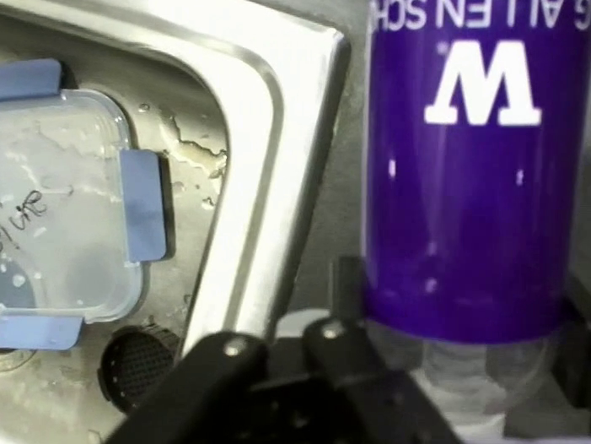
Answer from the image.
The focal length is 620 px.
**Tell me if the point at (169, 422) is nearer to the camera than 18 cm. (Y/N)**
Y

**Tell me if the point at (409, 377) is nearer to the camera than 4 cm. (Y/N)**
N

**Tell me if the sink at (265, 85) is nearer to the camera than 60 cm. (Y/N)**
Y

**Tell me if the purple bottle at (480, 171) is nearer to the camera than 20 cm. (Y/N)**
Y

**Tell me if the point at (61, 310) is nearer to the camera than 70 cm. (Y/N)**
Y

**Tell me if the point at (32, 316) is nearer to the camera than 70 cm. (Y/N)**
Y

